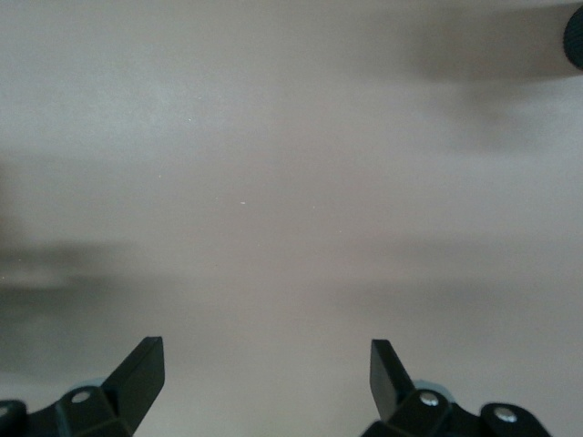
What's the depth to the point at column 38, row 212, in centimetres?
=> approx. 54.1 cm
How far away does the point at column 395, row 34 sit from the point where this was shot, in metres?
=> approx. 0.493 m
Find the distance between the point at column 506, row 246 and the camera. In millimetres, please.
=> approx. 541 mm
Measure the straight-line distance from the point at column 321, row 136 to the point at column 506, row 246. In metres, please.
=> approx. 0.333 m
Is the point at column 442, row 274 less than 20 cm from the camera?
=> no
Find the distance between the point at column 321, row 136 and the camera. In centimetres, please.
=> approx. 51.7 cm
